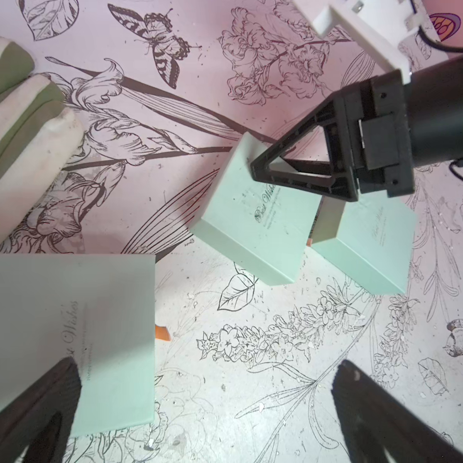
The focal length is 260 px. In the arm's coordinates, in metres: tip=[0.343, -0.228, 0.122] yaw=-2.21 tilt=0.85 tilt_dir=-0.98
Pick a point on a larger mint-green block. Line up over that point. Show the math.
Larger mint-green block: pixel (255, 219)
Spot straight below the gripper: (153, 346)
Gap right in the image: about 0.068 m
Gap up in the image: about 0.090 m
Image right, in the arm's axes = (cos(yaw), sin(yaw)) = (cos(-2.21), sin(-2.21)) = (-0.597, -0.803)
Image up, in the arm's axes = (-sin(yaw), cos(yaw)) = (0.803, -0.597)
Move = gap right * image right + gap up * image up = 0.068 * (-0.597, -0.803) + 0.090 * (0.803, -0.597) = (0.032, -0.108) m
New position = tip + move = (0.343, -0.228) + (0.032, -0.108) = (0.375, -0.336) m
Length of the move = sqrt(0.032^2 + (-0.108)^2) = 0.113 m
Lined up already (within 0.02 m)? 0.113 >= 0.02, so no
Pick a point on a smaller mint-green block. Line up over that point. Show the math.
Smaller mint-green block: pixel (363, 232)
Spot straight below the gripper: (153, 346)
Gap right in the image: about 0.184 m
Gap up in the image: about 0.092 m
Image right, in the arm's axes = (cos(yaw), sin(yaw)) = (cos(-2.21), sin(-2.21)) = (-0.597, -0.803)
Image up, in the arm's axes = (-sin(yaw), cos(yaw)) = (0.803, -0.597)
Move = gap right * image right + gap up * image up = 0.184 * (-0.597, -0.803) + 0.092 * (0.803, -0.597) = (-0.036, -0.203) m
New position = tip + move = (0.343, -0.228) + (-0.036, -0.203) = (0.307, -0.431) m
Length of the move = sqrt((-0.036)^2 + (-0.203)^2) = 0.206 m
Lined up already (within 0.02 m)? 0.206 >= 0.02, so no
